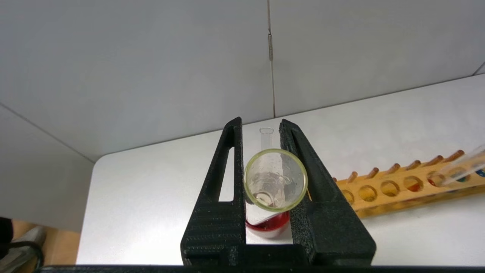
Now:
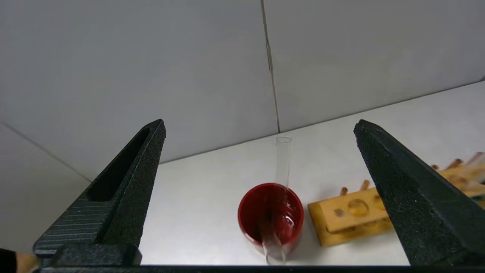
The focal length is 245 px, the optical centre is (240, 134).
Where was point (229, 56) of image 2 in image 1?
[230, 44]
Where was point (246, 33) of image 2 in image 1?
[248, 23]
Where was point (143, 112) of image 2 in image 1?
[142, 95]
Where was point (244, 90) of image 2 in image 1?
[243, 77]
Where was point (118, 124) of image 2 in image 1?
[116, 106]
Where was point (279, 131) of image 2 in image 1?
[274, 116]
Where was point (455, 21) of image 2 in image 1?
[457, 17]
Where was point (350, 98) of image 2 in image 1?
[346, 87]
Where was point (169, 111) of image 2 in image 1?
[167, 95]
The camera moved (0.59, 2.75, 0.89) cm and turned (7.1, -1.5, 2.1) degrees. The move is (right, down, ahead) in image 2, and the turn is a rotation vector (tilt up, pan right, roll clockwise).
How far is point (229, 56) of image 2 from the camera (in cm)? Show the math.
Match in image 1: (230, 44)
Lens distortion: small
With the camera's turn undone = (230, 44) rotated by (-7.1, 1.5, -2.1) degrees = (234, 77)
Disparity in y = 77 - 56 = 21 px
Pixels from centre = 77 - 134 = -57 px
Depth = (focal length * move down - pixels from centre * move ahead) / disparity = (245 * 2.75 - (-57) * 0.89) / 21 = (673.75 - (-50.73)) / 21 = 724.48 / 21 = 34.5 cm
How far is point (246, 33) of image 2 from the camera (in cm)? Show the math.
Match in image 1: (248, 23)
Lens distortion: small
With the camera's turn undone = (248, 23) rotated by (-7.1, 1.5, -2.1) degrees = (251, 57)
Disparity in y = 57 - 33 = 24 px
Pixels from centre = 57 - 134 = -77 px
Depth = (focal length * move down - pixels from centre * move ahead) / disparity = (245 * 2.75 - (-77) * 0.89) / 24 = (673.75 - (-68.53)) / 24 = 742.28 / 24 = 30.9 cm
